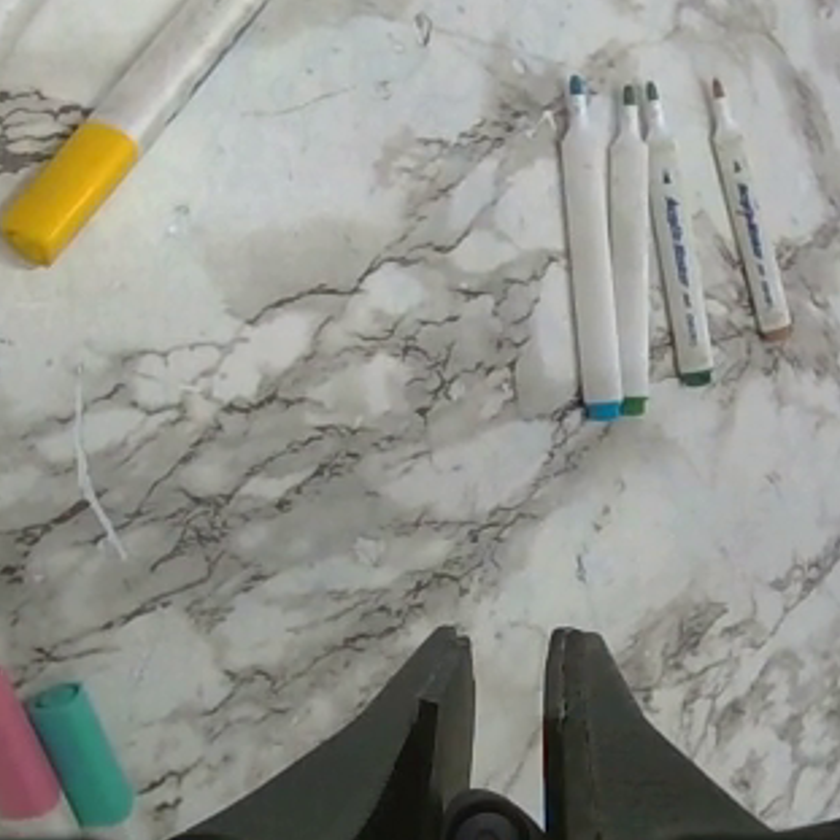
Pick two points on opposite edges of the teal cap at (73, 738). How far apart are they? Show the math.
Physical span ≈ 3.2 cm
Opposite edges: (50, 690), (113, 821)
Span in the image = √((113 − 50)² + (821 − 690)²) = 145 px
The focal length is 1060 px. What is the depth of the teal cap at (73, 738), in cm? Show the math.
Depth = focal length × physical span / span in the image = 1060 × 3.2 / 145 = 23.4 cm
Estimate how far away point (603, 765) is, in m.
0.09
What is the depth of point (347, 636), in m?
0.29
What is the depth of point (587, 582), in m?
0.38
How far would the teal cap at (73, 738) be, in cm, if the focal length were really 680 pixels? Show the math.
Depth = focal length × physical span / span in the image = 680 × 3.2 / 145 = 15.0 cm
